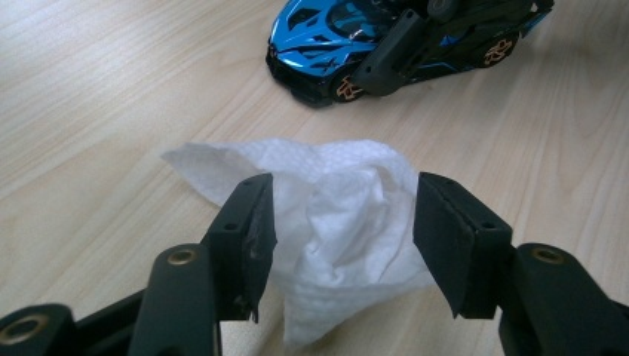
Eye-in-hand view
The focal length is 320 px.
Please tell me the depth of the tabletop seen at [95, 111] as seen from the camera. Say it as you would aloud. sixteen centimetres
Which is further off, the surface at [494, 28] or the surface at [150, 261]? the surface at [494, 28]
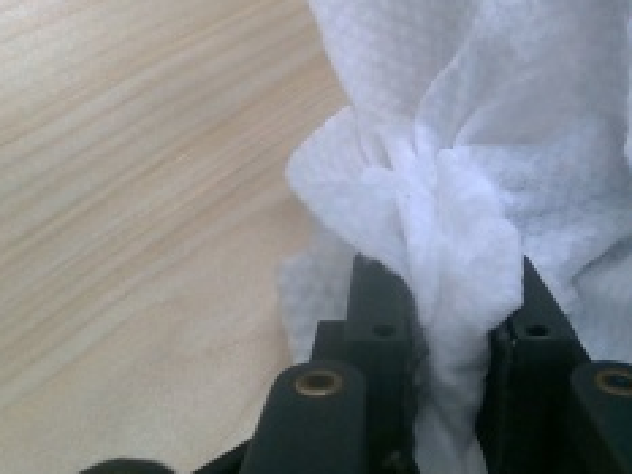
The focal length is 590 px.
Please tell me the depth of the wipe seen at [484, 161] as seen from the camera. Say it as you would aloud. ten centimetres
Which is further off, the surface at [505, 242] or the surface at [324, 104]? the surface at [324, 104]
